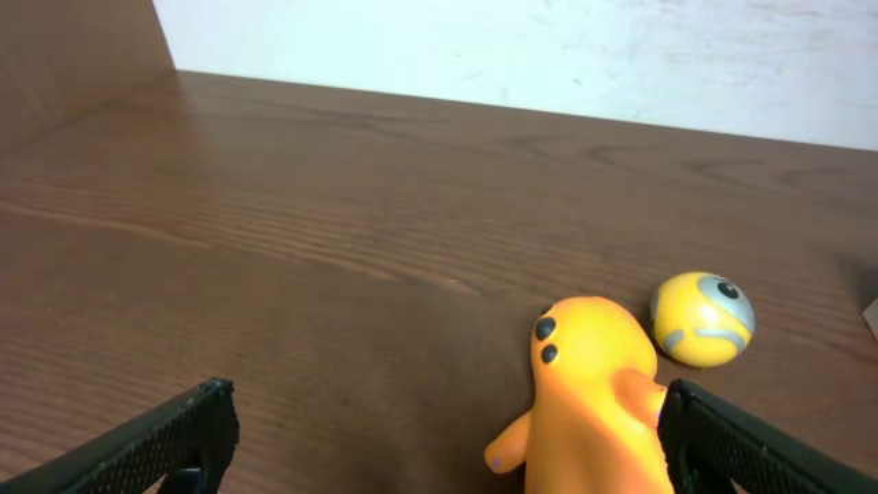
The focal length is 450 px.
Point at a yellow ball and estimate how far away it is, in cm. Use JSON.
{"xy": [703, 317], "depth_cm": 25.3}
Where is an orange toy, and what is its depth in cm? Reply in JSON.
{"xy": [583, 438], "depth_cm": 18.8}
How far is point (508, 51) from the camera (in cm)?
55.2
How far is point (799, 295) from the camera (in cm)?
33.7
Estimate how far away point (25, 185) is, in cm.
42.1
